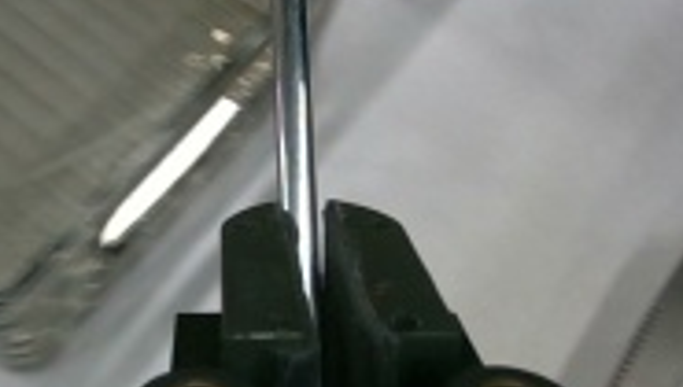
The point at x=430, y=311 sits 8 cm from the camera.
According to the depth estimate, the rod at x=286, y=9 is 10 cm from the camera.
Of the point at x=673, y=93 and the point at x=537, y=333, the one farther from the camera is the point at x=673, y=93.
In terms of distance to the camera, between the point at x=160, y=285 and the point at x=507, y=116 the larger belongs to the point at x=507, y=116.
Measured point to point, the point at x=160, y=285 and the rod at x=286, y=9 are 16 cm apart.
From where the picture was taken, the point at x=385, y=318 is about 8 cm away.
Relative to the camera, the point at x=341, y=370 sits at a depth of 8 cm.
